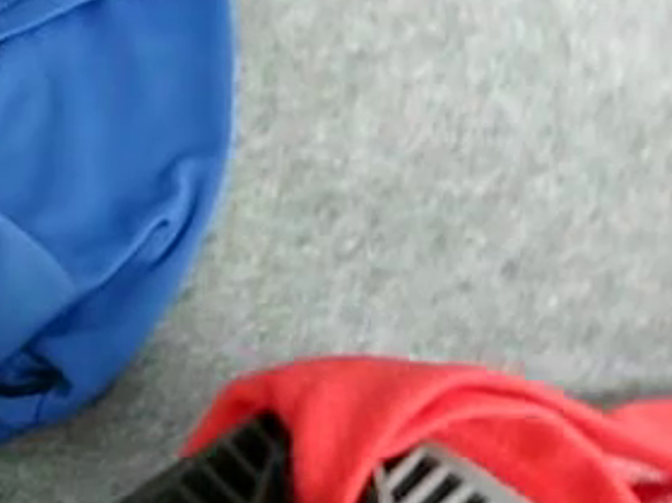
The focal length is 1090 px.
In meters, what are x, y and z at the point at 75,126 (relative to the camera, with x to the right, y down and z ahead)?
(-0.091, -0.044, 0.387)

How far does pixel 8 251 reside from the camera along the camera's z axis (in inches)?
13.71

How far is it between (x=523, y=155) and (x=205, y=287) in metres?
0.124

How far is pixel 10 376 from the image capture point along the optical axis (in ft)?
1.089

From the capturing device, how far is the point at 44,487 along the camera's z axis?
1.079 feet

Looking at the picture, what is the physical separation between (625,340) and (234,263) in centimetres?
13.2

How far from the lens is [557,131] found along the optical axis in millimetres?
399

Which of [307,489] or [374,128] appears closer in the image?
[307,489]

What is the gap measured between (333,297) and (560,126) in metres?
0.109

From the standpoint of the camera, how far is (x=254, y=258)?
1.213 ft

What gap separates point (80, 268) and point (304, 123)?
0.098 metres

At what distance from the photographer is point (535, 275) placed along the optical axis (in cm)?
37.1

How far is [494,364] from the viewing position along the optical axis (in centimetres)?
35.4

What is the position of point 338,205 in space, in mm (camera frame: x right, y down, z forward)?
(1, -16, 381)

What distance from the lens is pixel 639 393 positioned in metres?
0.352

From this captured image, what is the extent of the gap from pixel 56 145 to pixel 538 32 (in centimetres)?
18.5

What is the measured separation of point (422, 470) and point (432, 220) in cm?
26.5

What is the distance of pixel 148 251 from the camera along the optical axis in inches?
14.25

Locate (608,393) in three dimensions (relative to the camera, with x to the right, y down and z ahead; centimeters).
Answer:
(8.8, 4.6, 35.1)
